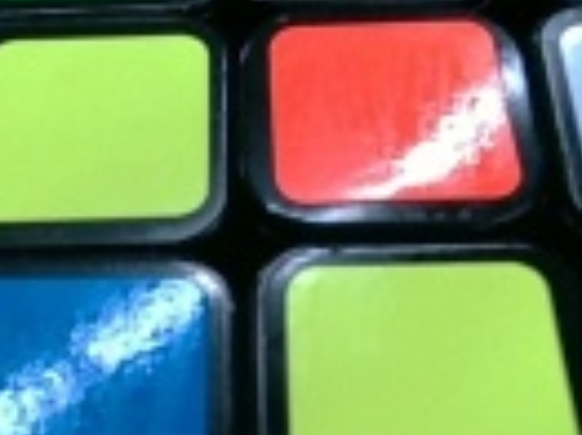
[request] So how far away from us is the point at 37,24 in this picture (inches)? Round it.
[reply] The point at 37,24 sits about 3 inches away.
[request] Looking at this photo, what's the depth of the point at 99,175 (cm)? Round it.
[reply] It's roughly 7 centimeters from the lens.
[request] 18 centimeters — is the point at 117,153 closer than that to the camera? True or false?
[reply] true
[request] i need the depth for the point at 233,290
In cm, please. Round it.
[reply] That's 7 centimeters.
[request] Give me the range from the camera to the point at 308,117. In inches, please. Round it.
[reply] About 3 inches.
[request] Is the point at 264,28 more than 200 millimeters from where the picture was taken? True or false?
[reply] false
